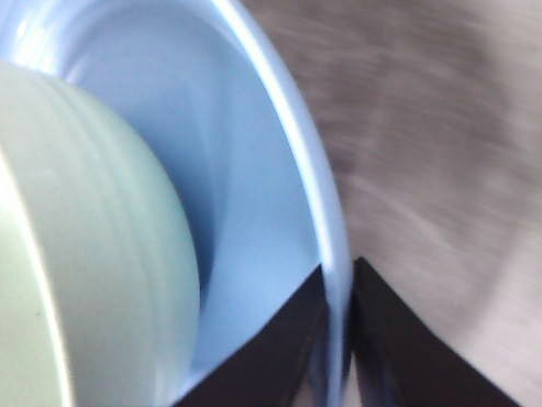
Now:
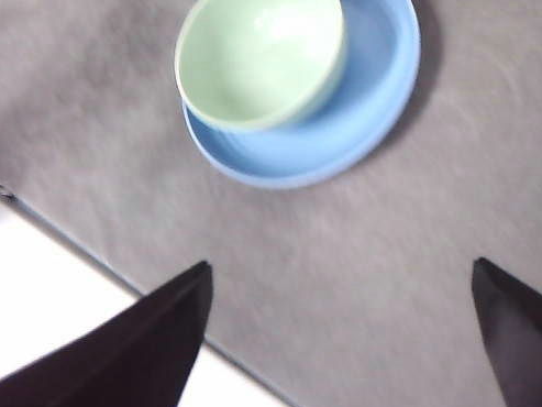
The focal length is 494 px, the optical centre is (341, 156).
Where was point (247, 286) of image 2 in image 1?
out of view
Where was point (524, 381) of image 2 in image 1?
on the gripper
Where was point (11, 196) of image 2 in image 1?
out of view
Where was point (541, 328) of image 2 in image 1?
on the gripper
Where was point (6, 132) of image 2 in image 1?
out of view
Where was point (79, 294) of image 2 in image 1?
out of view
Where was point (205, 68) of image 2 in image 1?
out of view
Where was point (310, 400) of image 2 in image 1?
out of view
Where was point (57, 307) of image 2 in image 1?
out of view
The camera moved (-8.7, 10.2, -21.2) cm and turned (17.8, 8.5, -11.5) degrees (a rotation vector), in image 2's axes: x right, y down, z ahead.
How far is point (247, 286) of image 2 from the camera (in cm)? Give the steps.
Match in image 1: out of view, so can't triangulate
Depth by eye ≈ 36.9 cm
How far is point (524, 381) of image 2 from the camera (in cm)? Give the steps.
Match in image 1: it moves with the camera, so can't triangulate
Depth by eye ≈ 9.5 cm
